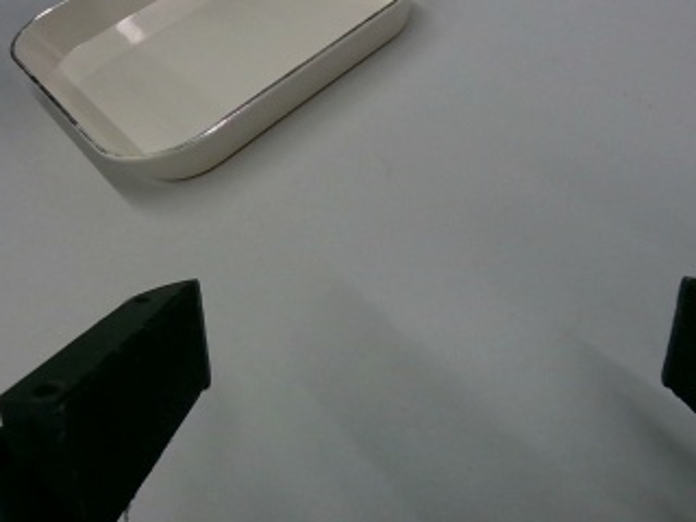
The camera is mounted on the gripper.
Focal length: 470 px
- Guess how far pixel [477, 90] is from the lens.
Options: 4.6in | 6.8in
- 6.8in
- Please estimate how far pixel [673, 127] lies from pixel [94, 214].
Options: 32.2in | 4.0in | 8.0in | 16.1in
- 8.0in
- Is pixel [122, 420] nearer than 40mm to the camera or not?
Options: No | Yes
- No
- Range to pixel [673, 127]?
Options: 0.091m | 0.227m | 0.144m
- 0.144m
